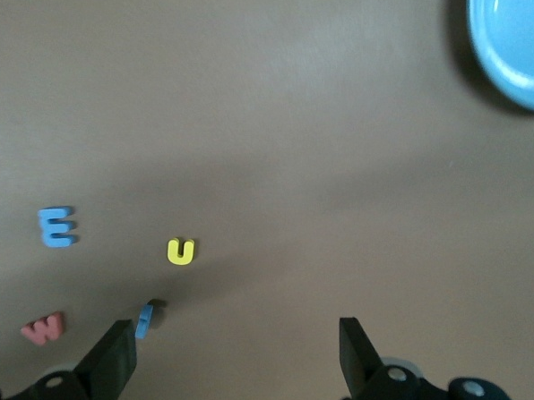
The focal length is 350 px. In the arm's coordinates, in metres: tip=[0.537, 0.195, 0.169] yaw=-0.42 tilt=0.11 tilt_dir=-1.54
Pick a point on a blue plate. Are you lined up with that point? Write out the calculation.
Blue plate: at (506, 10)
Going straight down, the gripper lands at: (239, 221)
Error right in the image ≈ 0.241 m
Error up in the image ≈ 0.188 m
Image right, in the arm's axes = (cos(yaw), sin(yaw)) = (cos(-0.42), sin(-0.42)) = (0.913, -0.408)
Image up, in the arm's axes = (-sin(yaw), cos(yaw)) = (0.408, 0.913)
Move = error right × image right + error up × image up = 0.241 × (0.913, -0.408) + 0.188 × (0.408, 0.913) = (0.297, 0.073) m
New position = tip + move = (0.537, 0.195) + (0.297, 0.073) = (0.834, 0.268) m
Length of the move = √(0.297² + 0.073²) = 0.306 m
Lined up (within 0.02 m)? 0.306 ≥ 0.02, so no
